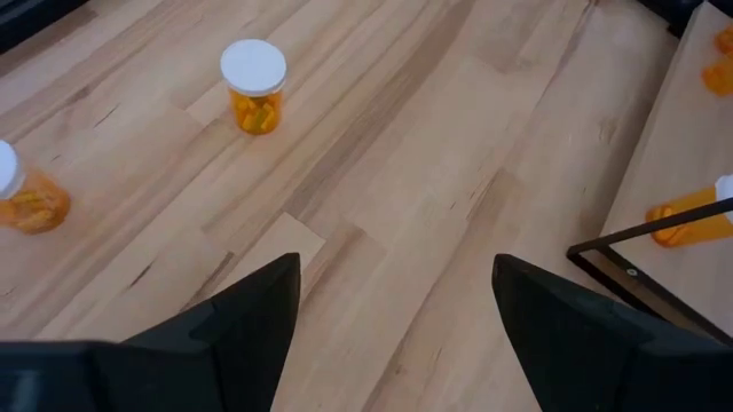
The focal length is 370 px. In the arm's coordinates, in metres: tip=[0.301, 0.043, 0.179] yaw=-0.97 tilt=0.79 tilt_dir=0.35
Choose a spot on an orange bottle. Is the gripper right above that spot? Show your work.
Orange bottle: pixel (714, 228)
Where the gripper would land: (323, 332)
Offset right in the image: about 0.291 m
Offset up in the image: about 0.073 m
Image right, in the arm's axes = (cos(yaw), sin(yaw)) = (cos(-0.97), sin(-0.97)) = (0.565, -0.825)
Image up, in the arm's axes = (-sin(yaw), cos(yaw)) = (0.825, 0.565)
Move = offset right * image right + offset up * image up = 0.291 * (0.565, -0.825) + 0.073 * (0.825, 0.565) = (0.225, -0.199) m
Goal = tip + move = (0.301, 0.043) + (0.225, -0.199) = (0.526, -0.156) m
Distance to move = sqrt(0.225^2 + (-0.199)^2) = 0.300 m
Lined up (within 0.02 m)? 0.300 >= 0.02, so no
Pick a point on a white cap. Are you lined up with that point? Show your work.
White cap: pixel (253, 61)
Where the gripper would land: (323, 332)
Offset right in the image: about -0.068 m
Offset up in the image: about 0.176 m
Image right, in the arm's axes = (cos(yaw), sin(yaw)) = (cos(-0.97), sin(-0.97)) = (0.565, -0.825)
Image up, in the arm's axes = (-sin(yaw), cos(yaw)) = (0.825, 0.565)
Move = offset right * image right + offset up * image up = -0.068 * (0.565, -0.825) + 0.176 * (0.825, 0.565) = (0.107, 0.156) m
Goal = tip + move = (0.301, 0.043) + (0.107, 0.156) = (0.408, 0.199) m
Distance to move = sqrt(0.107^2 + 0.156^2) = 0.189 m
Lined up (within 0.02 m)? 0.189 >= 0.02, so no
